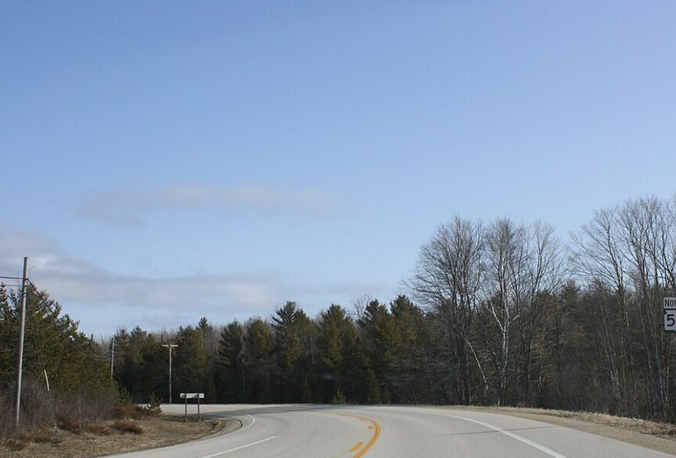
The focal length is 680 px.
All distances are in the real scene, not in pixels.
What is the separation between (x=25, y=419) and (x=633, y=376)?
4128 cm

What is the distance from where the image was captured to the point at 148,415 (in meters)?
51.6

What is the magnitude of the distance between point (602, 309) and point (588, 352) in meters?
5.78

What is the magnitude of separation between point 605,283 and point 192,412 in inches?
1480

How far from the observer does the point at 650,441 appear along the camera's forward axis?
623 inches

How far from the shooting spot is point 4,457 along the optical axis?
64.4 ft

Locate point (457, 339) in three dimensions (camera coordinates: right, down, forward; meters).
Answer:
(9.84, 9.15, 56.02)

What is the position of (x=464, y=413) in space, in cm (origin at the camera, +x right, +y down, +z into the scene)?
(578, 841, 3087)

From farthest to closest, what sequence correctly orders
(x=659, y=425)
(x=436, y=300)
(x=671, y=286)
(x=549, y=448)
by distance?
(x=436, y=300)
(x=671, y=286)
(x=659, y=425)
(x=549, y=448)

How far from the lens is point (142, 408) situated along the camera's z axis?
53.2 m

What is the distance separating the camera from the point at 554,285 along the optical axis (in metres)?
54.7

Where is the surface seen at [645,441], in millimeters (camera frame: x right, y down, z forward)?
(7219, 4996, 15830)

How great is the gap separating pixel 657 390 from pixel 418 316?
29363 mm

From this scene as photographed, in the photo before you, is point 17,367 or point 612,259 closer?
point 17,367

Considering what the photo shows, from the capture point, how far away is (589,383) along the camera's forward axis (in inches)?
2136

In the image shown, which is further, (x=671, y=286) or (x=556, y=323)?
(x=556, y=323)

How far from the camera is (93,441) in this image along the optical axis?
26.9 metres

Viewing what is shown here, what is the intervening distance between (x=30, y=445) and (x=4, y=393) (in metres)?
9.24

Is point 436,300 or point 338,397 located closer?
point 436,300

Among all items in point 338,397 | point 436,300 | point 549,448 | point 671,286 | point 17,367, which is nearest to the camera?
point 549,448

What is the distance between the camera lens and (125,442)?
27.8m

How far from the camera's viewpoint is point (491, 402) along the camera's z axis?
5318 cm

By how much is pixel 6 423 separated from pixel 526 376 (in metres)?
41.3
